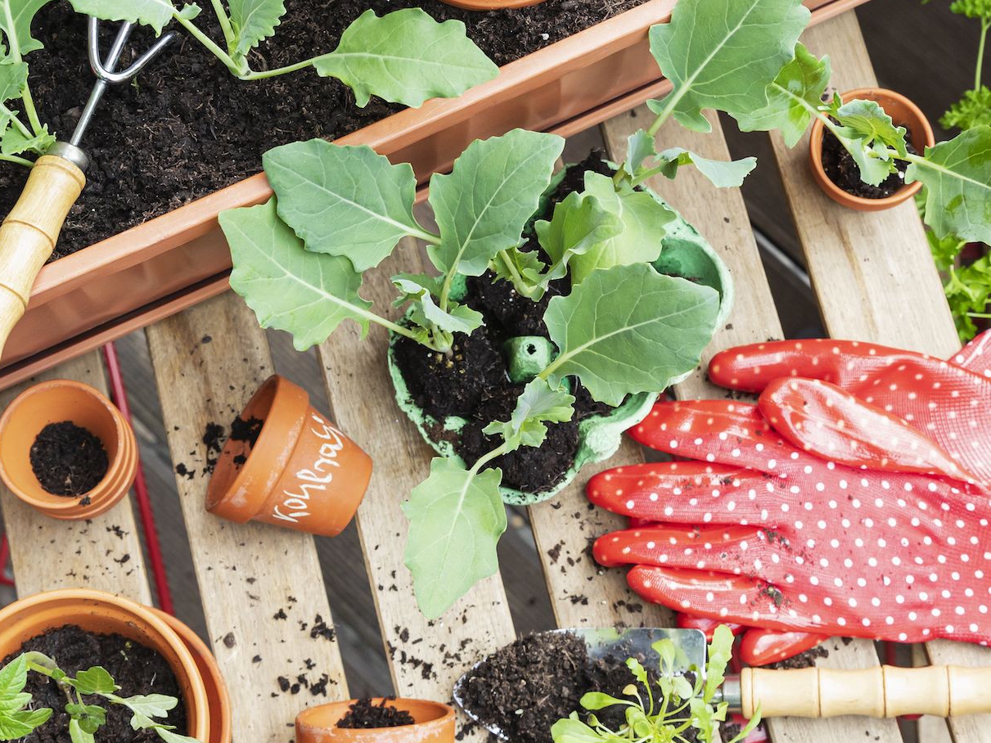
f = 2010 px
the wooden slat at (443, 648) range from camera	885 mm
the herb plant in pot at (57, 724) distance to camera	864 mm
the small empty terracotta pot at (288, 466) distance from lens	861 mm
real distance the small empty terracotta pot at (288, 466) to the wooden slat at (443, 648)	110 mm
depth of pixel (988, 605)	880 mm
